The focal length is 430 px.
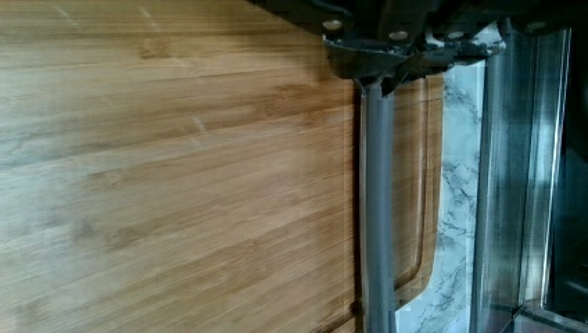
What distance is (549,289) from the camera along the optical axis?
0.37m

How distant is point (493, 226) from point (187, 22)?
1.034ft

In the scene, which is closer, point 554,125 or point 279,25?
point 279,25

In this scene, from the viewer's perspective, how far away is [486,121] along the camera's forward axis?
35.5 centimetres

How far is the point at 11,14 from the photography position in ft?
0.41

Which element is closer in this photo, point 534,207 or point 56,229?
point 56,229

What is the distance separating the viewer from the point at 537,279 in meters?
0.35

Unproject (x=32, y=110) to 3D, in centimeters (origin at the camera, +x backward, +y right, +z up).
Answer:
(-13.3, -8.3, 1.6)

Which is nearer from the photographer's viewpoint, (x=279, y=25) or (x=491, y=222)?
(x=279, y=25)

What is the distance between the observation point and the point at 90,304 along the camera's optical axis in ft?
0.50

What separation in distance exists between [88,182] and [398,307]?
202 mm

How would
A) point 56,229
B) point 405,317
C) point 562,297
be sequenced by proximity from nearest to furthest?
point 56,229, point 405,317, point 562,297

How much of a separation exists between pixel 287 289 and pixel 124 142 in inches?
4.20

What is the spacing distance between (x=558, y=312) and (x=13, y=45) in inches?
15.58

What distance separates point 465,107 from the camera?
1.102ft

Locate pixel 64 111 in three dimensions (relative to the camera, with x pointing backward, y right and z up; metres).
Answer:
(-0.138, -0.076, 0.016)

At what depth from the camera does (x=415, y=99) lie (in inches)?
10.21

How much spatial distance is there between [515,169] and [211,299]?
28.0cm

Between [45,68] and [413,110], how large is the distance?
0.20 meters

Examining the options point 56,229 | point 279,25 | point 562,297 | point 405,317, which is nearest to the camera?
point 56,229

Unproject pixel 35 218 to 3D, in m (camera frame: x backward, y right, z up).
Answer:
(-0.137, -0.085, -0.018)

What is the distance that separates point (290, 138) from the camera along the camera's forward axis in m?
0.20

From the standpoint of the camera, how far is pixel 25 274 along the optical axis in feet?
0.45
